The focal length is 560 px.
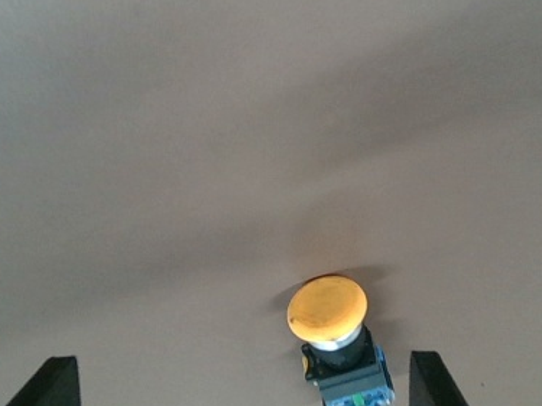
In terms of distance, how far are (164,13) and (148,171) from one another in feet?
0.232

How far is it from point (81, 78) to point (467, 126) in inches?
6.62

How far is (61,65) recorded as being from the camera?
22.5 centimetres

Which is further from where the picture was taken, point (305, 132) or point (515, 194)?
point (515, 194)

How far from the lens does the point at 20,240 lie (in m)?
0.266

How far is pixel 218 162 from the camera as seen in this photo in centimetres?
25.1

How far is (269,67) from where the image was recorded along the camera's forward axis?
0.753ft

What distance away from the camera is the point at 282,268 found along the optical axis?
0.282 m

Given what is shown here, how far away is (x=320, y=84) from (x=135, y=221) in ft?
0.350

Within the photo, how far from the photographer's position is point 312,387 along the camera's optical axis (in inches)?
12.75

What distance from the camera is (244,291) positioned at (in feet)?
0.943

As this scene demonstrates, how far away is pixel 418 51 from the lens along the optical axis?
22.9cm

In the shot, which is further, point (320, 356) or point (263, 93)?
point (320, 356)

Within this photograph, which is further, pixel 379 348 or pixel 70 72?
pixel 379 348

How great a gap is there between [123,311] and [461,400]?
0.201m

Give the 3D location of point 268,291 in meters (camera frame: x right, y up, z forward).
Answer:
(-0.001, -0.044, 0.288)

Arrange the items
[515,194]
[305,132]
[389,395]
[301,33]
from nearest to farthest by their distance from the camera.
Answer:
[301,33] < [305,132] < [515,194] < [389,395]

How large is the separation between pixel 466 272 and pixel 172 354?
15.9cm

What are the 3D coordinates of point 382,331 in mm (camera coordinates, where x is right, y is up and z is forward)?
(60, -69, 306)

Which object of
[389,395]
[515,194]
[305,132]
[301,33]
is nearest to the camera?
[301,33]

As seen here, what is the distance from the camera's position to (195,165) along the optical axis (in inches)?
9.88

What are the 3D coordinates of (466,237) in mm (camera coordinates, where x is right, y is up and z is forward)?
(97, -17, 278)

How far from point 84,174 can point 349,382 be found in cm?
16.0
